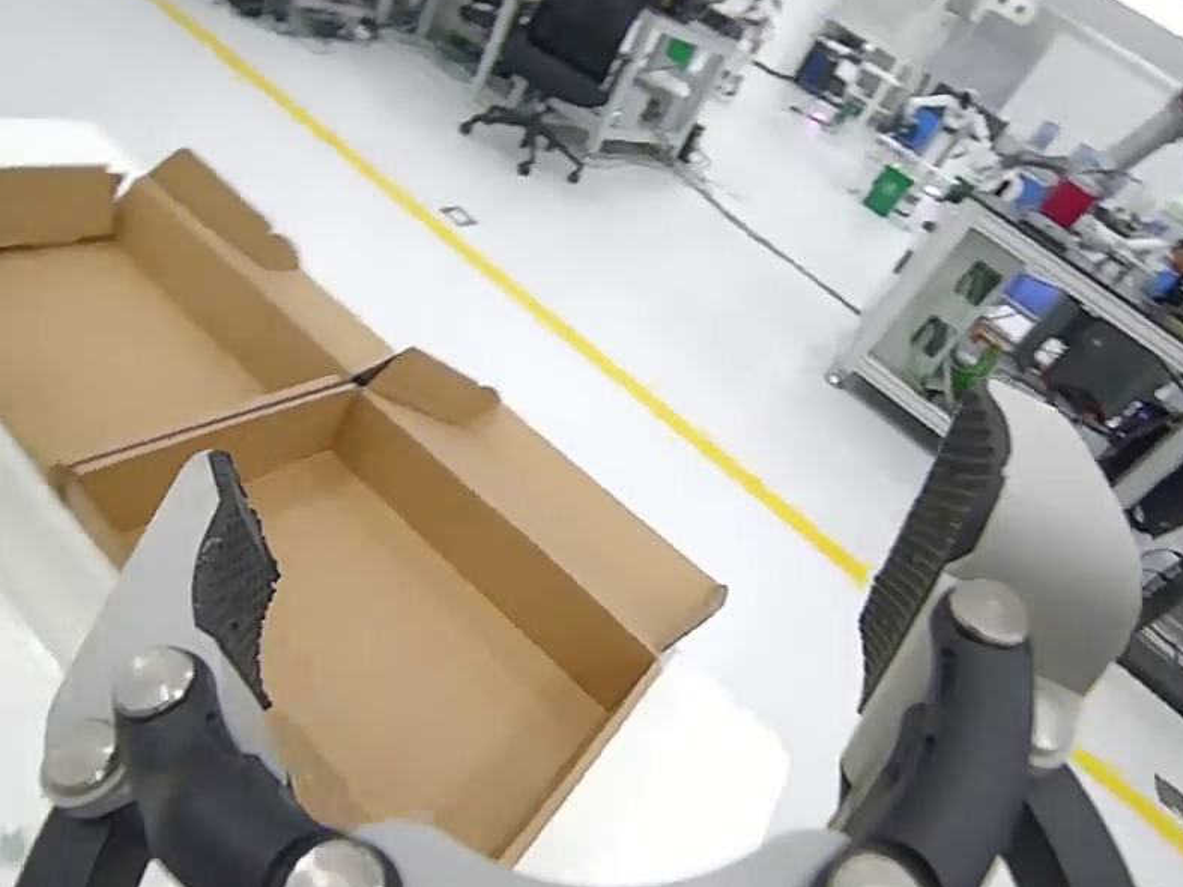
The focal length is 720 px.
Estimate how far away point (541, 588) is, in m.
0.53
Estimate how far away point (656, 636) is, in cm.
59.3
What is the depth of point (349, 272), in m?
2.13
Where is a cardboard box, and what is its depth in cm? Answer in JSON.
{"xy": [472, 617], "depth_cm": 53.4}
